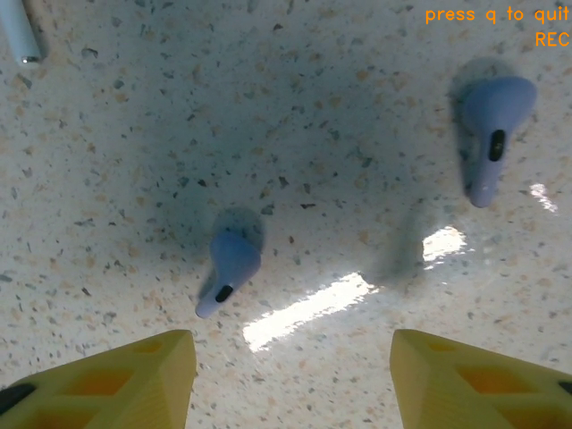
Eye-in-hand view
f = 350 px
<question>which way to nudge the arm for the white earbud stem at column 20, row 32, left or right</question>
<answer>left</answer>
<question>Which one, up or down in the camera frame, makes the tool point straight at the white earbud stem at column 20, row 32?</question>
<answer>up</answer>
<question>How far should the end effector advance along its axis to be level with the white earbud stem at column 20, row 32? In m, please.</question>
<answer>0.033 m</answer>
